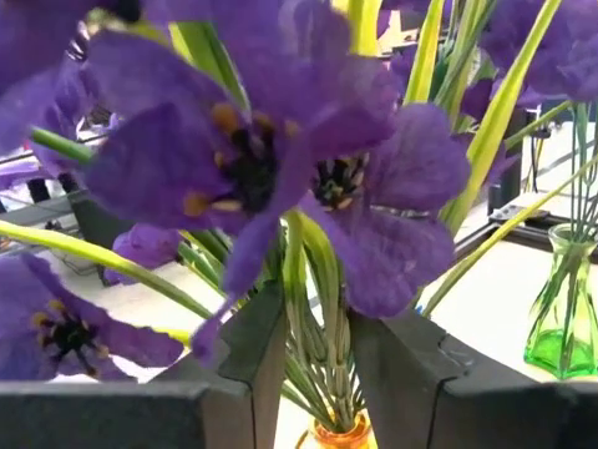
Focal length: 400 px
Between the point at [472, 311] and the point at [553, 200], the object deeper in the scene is the point at [553, 200].
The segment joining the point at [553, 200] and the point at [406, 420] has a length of 0.698 meters.
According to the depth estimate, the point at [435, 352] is 0.068 meters from the camera.
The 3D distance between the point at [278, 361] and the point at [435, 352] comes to 0.032 meters.
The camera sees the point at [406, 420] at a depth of 0.070 meters.
